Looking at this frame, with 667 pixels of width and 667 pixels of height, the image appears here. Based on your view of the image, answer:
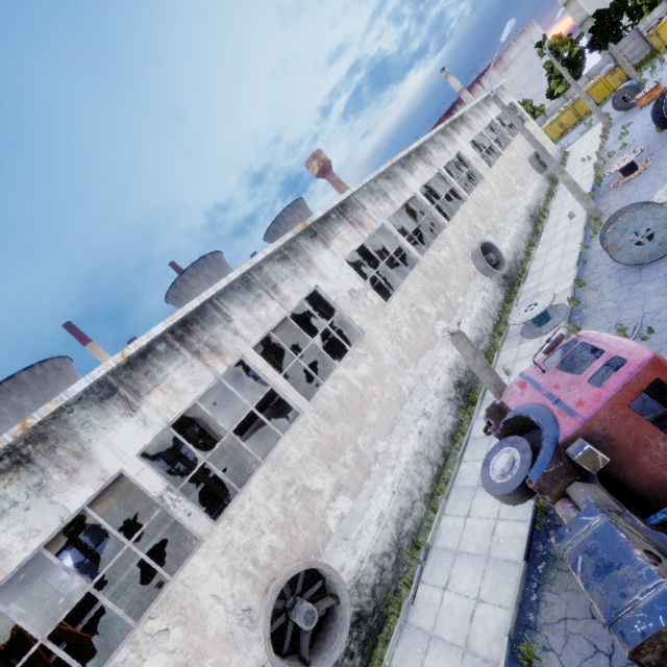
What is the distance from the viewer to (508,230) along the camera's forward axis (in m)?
22.1

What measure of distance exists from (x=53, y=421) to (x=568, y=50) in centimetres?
6911

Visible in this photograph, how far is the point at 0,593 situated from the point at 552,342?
2554 centimetres

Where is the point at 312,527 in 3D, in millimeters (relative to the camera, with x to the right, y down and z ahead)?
(-591, 5377, 9227)

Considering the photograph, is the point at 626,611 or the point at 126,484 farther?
the point at 126,484

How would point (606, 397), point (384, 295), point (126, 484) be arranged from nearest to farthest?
point (606, 397) < point (126, 484) < point (384, 295)

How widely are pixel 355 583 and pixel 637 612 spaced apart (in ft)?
24.8

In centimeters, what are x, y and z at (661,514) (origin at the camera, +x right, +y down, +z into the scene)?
(488, 269, 496)

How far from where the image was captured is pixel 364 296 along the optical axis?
1354 centimetres

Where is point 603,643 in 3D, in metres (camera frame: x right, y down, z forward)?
(4.57, 5.24, 5.64)

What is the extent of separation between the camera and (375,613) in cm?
917

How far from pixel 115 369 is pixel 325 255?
825cm

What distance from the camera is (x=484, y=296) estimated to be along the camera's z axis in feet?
58.2

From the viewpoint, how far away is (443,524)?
33.6 feet

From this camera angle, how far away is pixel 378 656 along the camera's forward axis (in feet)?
27.6

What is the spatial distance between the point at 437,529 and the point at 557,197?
2753 cm

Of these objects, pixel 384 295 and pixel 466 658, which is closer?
pixel 466 658

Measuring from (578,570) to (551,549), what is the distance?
426 centimetres

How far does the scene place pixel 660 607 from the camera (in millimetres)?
3227

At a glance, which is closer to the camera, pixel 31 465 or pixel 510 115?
pixel 31 465

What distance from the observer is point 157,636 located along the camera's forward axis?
697 cm

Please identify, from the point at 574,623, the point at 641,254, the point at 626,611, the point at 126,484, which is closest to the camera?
the point at 626,611

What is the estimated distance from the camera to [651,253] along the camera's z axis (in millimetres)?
11797
